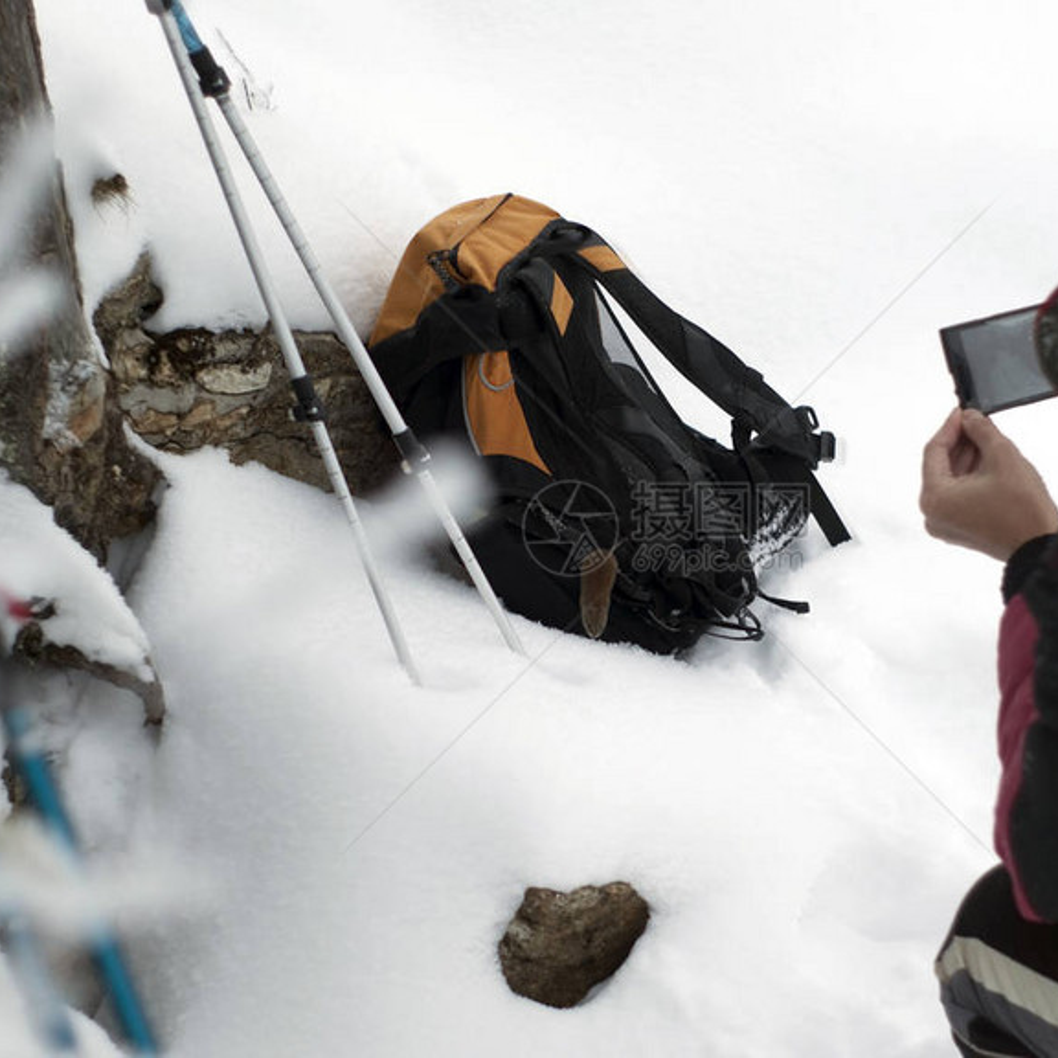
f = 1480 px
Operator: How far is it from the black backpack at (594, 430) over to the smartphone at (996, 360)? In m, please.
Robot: 0.47
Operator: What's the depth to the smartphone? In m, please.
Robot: 1.05
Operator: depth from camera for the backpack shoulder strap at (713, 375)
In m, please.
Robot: 1.49
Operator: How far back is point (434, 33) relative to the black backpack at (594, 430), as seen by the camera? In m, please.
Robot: 0.62
